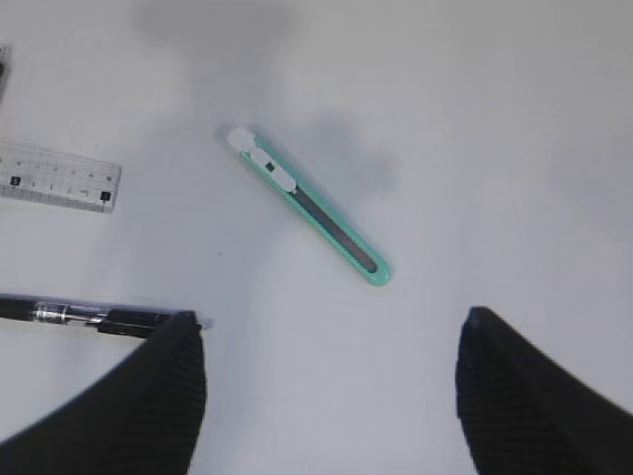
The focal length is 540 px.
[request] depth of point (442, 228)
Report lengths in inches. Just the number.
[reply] 13.1
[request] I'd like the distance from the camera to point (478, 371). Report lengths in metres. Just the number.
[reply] 0.107
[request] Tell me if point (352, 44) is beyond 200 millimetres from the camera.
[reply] Yes.
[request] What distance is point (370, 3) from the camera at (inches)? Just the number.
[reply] 13.3
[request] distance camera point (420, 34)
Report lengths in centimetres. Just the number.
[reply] 33.8
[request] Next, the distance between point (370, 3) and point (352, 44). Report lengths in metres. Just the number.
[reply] 0.029
